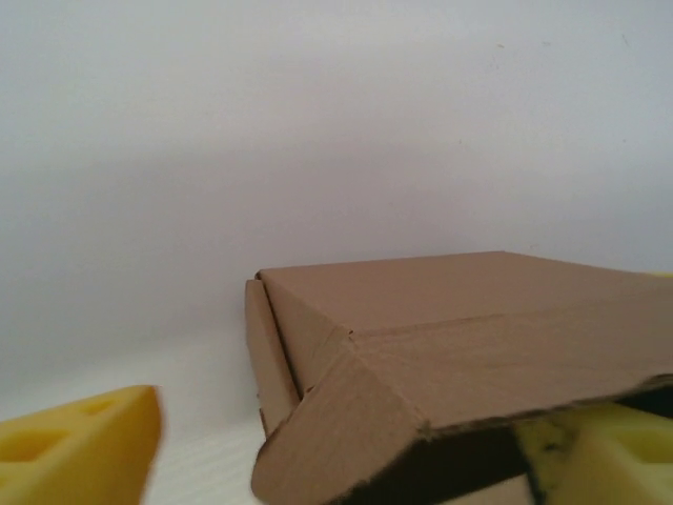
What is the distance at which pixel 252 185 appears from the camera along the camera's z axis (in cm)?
22.1

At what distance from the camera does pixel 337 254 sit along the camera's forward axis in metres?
0.227

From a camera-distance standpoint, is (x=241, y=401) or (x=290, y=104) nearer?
(x=241, y=401)

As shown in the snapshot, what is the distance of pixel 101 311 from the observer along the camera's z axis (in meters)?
0.181

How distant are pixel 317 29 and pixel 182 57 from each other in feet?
0.295

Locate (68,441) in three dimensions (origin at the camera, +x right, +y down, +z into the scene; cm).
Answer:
(-4.3, 3.1, 6.7)

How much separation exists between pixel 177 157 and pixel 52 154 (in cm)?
5.5

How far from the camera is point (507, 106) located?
1.007ft

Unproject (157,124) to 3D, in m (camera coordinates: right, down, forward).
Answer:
(-0.091, -0.066, 0.212)

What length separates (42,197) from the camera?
18.5 centimetres

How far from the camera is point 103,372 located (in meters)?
0.175

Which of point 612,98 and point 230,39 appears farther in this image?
point 612,98

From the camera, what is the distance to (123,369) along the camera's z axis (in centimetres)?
17.7

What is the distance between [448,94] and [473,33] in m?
0.070

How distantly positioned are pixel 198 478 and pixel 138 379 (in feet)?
0.163

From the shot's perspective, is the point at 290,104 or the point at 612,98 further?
the point at 612,98

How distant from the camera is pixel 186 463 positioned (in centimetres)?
17.6

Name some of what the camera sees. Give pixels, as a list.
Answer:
- box (442, 317)
